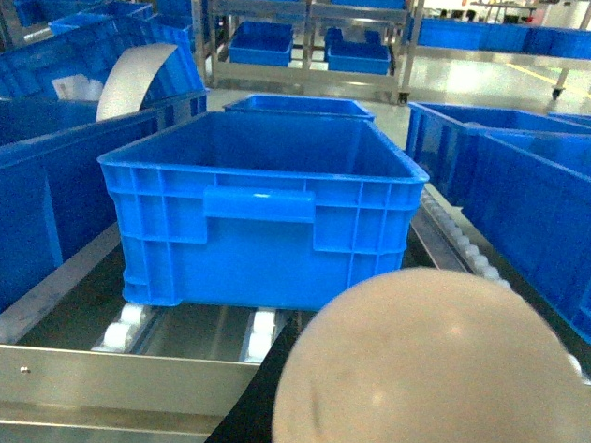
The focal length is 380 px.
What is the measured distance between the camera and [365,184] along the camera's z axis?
341 mm

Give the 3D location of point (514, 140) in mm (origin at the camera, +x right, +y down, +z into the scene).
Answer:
(409, -151, 691)

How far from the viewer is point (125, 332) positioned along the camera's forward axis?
1.240 feet

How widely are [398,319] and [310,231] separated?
0.949 feet

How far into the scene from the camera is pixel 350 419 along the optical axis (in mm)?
68

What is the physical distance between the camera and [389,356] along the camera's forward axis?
2.86 inches

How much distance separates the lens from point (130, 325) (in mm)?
388

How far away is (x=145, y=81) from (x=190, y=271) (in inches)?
17.30

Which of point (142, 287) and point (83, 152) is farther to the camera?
point (83, 152)

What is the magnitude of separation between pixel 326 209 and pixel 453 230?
423 mm

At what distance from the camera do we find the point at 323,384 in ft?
0.243

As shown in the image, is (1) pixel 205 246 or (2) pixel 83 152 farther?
(2) pixel 83 152

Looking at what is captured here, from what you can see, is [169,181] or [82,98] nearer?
[169,181]

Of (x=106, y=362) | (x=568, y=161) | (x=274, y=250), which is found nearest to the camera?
(x=106, y=362)

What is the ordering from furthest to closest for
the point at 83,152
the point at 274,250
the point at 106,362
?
the point at 83,152 → the point at 274,250 → the point at 106,362

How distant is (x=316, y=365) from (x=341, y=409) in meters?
0.011

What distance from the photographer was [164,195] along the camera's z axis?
35.6 cm

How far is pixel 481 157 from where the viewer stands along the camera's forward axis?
2.246 feet

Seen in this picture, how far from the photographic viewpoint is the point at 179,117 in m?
0.874

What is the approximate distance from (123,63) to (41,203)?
407 millimetres

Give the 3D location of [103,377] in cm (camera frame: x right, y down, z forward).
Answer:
(-16.8, 13.7, 32.9)

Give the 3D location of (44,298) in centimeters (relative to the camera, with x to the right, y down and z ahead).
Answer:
(-25.6, 7.9, 38.6)

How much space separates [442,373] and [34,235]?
45.6cm
